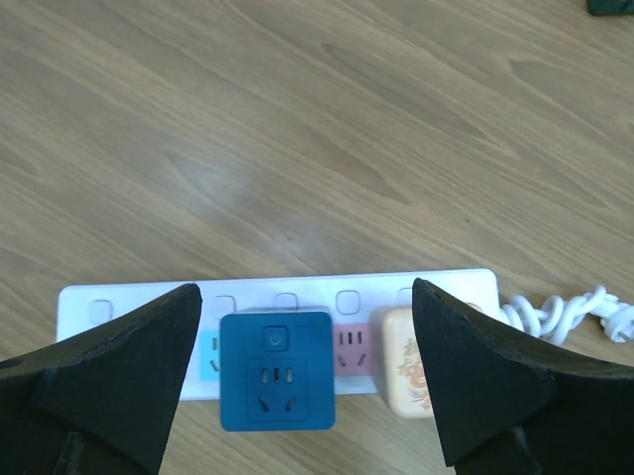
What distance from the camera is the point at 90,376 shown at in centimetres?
8.0

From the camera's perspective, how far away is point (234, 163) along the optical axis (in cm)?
30.9

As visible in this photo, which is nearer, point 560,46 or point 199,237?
point 199,237

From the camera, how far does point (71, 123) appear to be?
1.028 ft

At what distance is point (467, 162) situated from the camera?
309 mm

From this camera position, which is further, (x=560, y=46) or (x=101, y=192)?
(x=560, y=46)

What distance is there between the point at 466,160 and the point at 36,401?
1.011ft

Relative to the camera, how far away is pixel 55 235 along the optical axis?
299 mm

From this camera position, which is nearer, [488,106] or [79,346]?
[79,346]

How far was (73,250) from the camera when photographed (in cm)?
29.7

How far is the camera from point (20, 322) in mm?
288

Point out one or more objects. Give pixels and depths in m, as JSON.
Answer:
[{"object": "blue cube plug", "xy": [276, 371], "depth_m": 0.197}, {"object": "white power strip", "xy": [129, 298], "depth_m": 0.265}, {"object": "beige plug", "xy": [406, 360], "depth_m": 0.200}]

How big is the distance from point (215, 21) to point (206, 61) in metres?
0.038

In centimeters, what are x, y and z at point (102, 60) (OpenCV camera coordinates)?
(-18.0, -14.9, 32.2)

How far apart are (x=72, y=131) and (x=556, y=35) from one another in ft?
1.340

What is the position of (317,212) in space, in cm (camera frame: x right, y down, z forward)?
(-0.1, -2.2, 30.3)

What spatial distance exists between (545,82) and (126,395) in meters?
0.366

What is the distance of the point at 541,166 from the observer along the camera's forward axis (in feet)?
1.013
